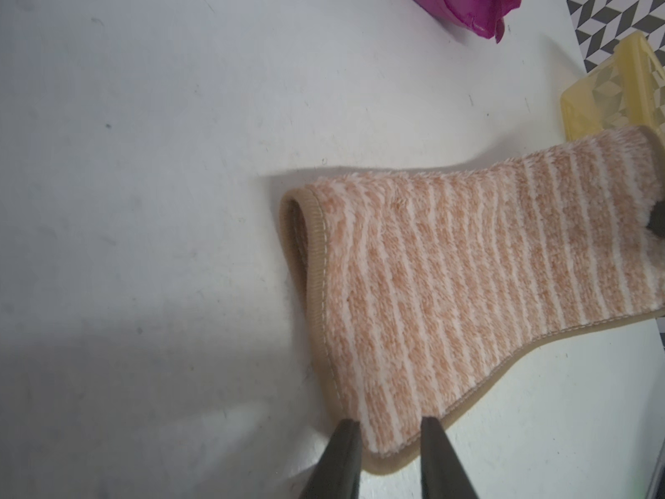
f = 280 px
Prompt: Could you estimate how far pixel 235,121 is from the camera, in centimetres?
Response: About 12.4 cm from the camera.

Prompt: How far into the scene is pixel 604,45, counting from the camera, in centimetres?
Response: Around 41.8 cm.

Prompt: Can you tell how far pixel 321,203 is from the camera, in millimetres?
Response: About 110 mm.

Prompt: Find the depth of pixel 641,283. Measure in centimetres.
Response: Somewhere near 15.9 cm.

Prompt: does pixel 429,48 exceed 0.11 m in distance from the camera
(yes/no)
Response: Yes

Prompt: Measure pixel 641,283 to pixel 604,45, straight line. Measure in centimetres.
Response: Estimated: 48.4 cm.

